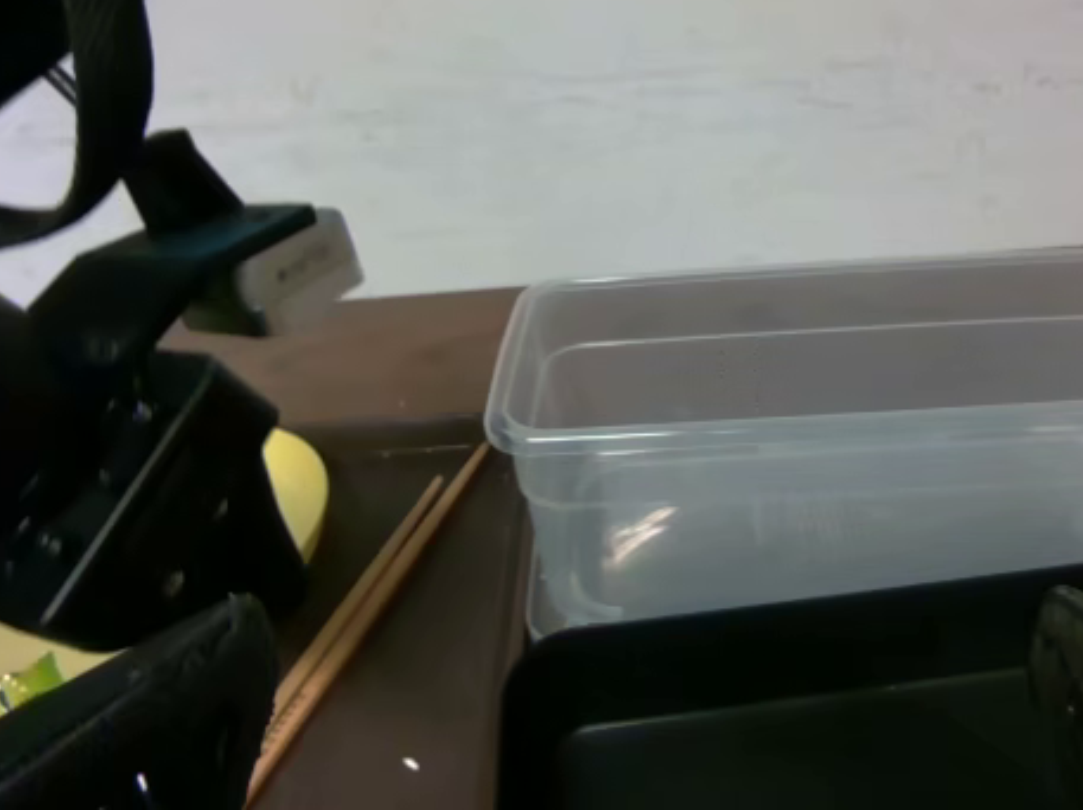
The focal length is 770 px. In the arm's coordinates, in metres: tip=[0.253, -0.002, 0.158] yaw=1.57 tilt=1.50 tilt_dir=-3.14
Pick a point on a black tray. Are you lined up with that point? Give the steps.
Black tray: at (837, 654)
Going straight down, the gripper lands: below the image
Gap right in the image ≈ 0.056 m
Gap up in the image ≈ 0.119 m
Image right, in the arm's axes = (cos(yaw), sin(yaw)) = (cos(1.57), sin(1.57)) = (0.001, 1.000)
Image up, in the arm's axes = (-sin(yaw), cos(yaw)) = (-1.000, 0.001)
Move = gap right * image right + gap up * image up = 0.056 * (0.001, 1.000) + 0.119 * (-1.000, 0.001) = (-0.119, 0.056) m
Target = tip + move = (0.253, -0.002) + (-0.119, 0.056) = (0.134, 0.054) m
Length of the move = sqrt((-0.119)^2 + 0.056^2) = 0.132 m
Lined up (within 0.02 m)? 0.132 >= 0.02, so no
